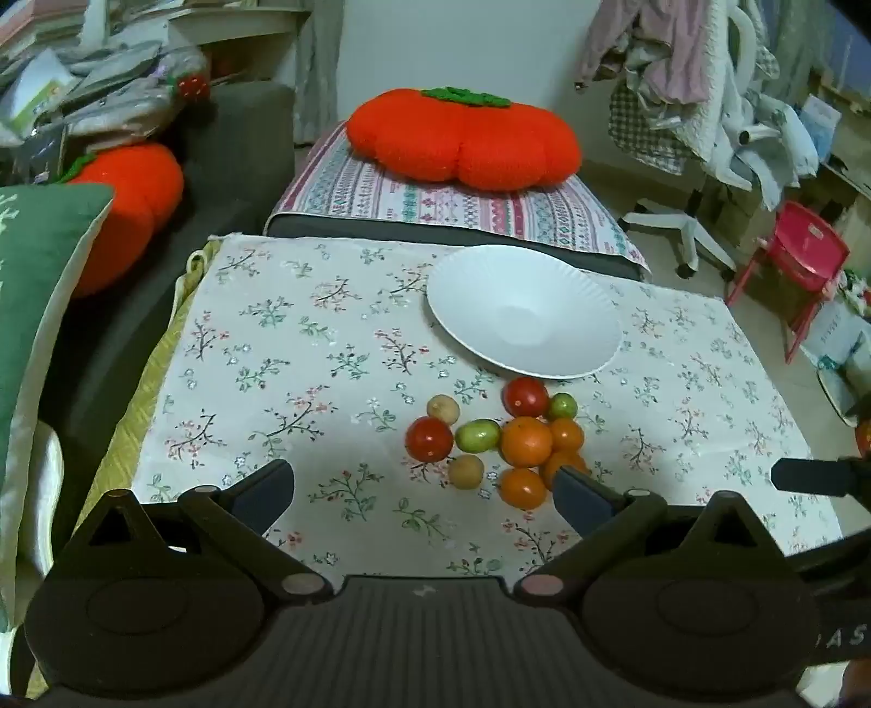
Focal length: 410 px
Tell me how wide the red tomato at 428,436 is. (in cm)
approx. 3.7 centimeters

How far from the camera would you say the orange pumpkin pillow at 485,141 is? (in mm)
approx. 457 millimeters

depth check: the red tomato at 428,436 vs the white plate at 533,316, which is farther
the white plate

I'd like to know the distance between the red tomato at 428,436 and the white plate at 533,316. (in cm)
approx. 21.7 centimeters

